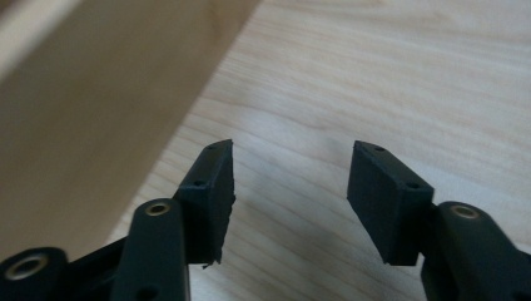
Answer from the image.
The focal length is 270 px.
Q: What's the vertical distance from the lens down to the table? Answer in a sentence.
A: The camera is at 4.7 inches.
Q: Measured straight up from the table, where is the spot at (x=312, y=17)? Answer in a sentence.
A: It's 0.0 inches up.
